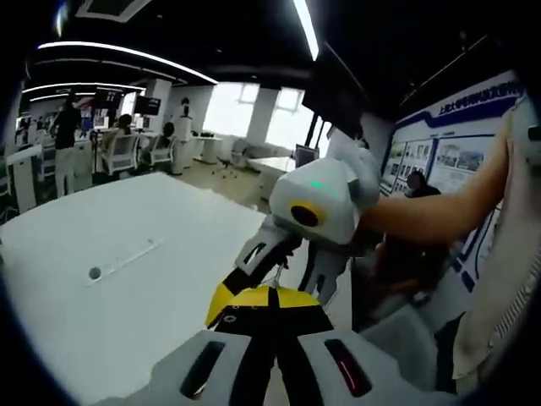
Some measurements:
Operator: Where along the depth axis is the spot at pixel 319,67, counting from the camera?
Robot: roughly 0.584 m
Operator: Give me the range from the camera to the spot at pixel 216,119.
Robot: roughly 4.903 m
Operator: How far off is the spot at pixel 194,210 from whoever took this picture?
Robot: roughly 0.695 m
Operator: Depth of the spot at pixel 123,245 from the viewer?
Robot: roughly 0.371 m
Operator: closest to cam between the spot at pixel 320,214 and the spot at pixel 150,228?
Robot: the spot at pixel 320,214
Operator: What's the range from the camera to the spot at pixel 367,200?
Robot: roughly 0.120 m
